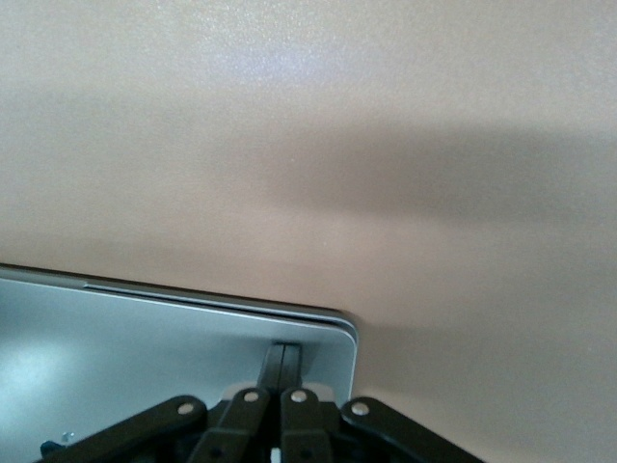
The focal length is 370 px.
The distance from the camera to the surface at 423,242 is one hundred fifty-two millimetres.
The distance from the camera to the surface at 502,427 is one hundred seventy-seven millimetres.
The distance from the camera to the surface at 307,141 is one hundred forty-five millimetres.
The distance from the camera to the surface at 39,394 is one hundred ninety-six millimetres.
